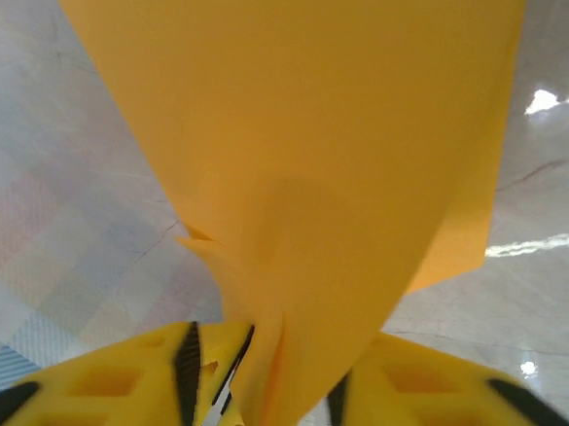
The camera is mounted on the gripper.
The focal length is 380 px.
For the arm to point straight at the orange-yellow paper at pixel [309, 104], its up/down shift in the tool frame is 53 mm up.
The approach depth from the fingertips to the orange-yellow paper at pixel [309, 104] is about 17 mm.
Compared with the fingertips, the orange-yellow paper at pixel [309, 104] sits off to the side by 11 mm to the right.
